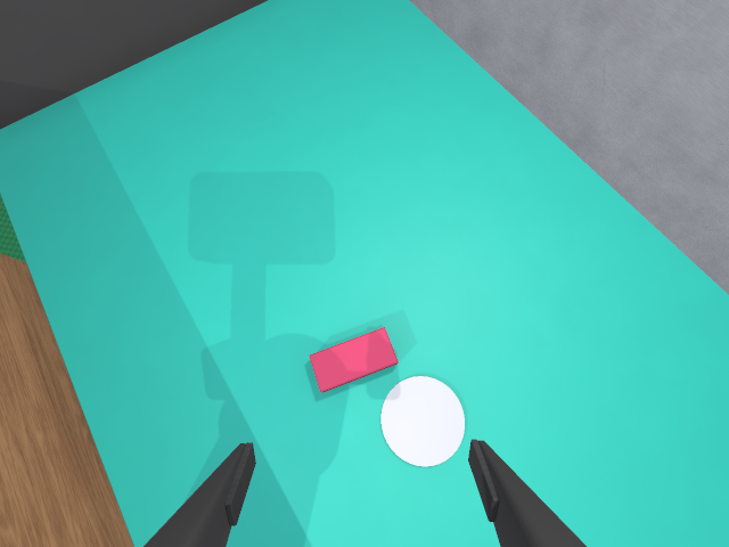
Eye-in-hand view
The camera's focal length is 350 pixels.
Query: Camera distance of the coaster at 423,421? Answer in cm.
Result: 38.4 cm
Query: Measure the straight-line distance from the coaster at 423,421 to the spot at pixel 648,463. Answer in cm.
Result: 23.8 cm
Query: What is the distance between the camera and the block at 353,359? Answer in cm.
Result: 38.7 cm
